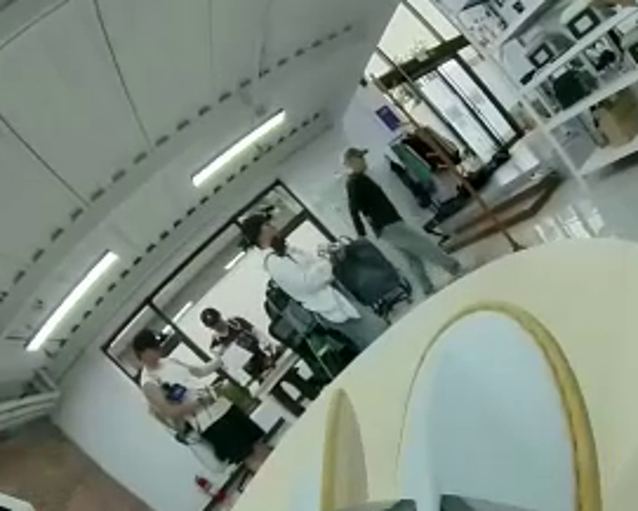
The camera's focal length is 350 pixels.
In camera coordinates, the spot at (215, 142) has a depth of 4.1 meters.
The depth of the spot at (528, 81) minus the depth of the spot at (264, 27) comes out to -0.6 meters.
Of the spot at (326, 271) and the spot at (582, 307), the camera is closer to the spot at (582, 307).
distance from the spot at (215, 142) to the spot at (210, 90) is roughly 0.8 meters
